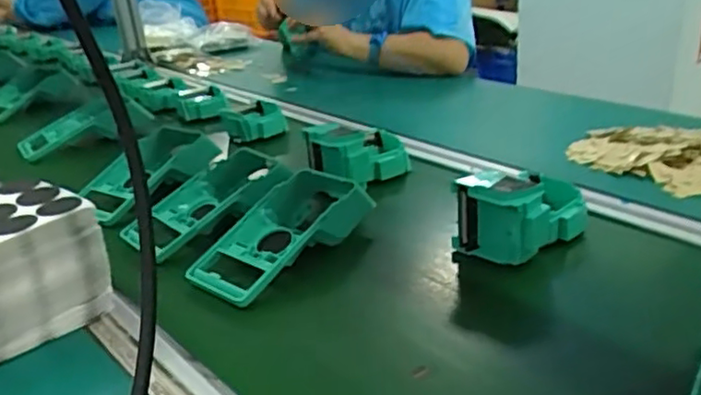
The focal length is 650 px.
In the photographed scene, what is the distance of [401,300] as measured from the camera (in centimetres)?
54.6

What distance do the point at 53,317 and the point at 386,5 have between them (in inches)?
33.93

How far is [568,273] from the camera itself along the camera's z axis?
22.09 inches

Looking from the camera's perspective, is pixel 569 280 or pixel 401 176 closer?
pixel 569 280

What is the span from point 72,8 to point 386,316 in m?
0.36

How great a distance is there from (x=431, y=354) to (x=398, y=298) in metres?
0.06

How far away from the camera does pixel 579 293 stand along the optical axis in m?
0.53

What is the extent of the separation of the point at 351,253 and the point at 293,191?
94 millimetres

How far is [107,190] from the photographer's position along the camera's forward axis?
75.9 centimetres

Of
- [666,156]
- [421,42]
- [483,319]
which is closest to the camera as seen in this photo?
[483,319]

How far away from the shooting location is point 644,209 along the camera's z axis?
0.64 m

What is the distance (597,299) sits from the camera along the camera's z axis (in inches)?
20.67

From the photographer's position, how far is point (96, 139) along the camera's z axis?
0.98 m

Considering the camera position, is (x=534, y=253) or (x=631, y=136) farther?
(x=631, y=136)

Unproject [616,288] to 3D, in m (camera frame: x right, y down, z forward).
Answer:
(0.221, 0.075, 0.537)

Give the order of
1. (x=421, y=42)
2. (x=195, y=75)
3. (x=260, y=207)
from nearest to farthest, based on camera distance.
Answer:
(x=260, y=207)
(x=421, y=42)
(x=195, y=75)

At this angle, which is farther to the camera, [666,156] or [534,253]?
[666,156]

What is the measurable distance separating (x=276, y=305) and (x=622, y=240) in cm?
32.5

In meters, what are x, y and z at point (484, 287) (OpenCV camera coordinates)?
(0.116, 0.078, 0.558)

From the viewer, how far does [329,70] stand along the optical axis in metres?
1.23

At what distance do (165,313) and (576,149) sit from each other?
500 millimetres

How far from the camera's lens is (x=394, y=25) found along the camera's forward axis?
120.4cm

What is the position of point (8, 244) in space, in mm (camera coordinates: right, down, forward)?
(-259, 35, 491)
